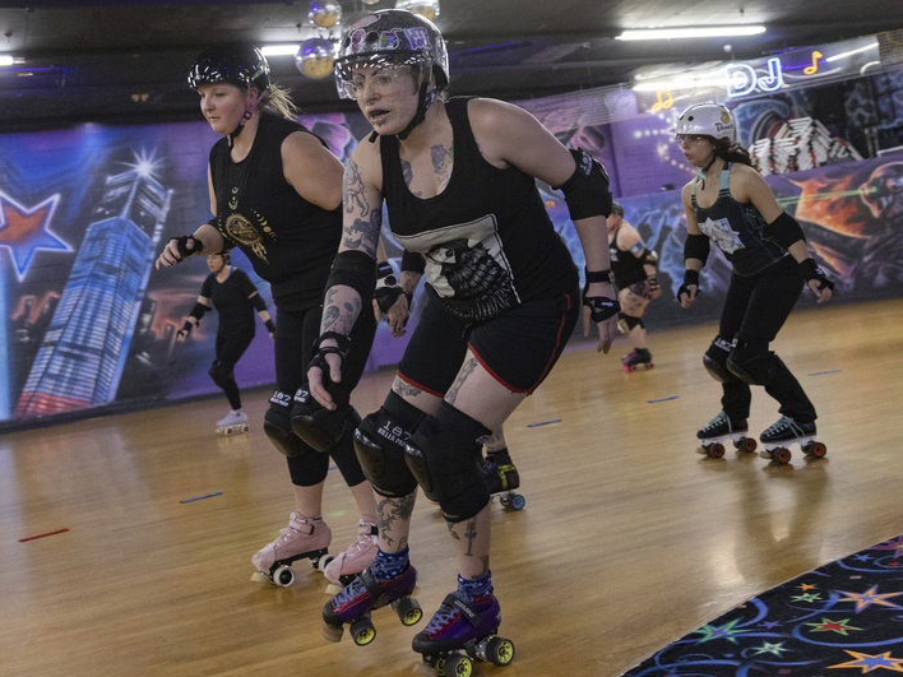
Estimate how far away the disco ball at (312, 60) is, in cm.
731.8
